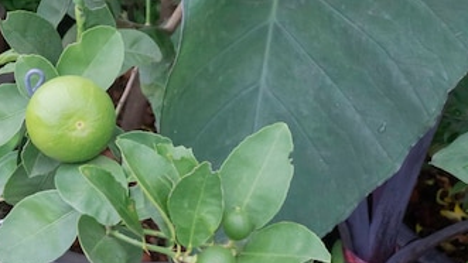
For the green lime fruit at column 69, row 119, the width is 47 millimetres.
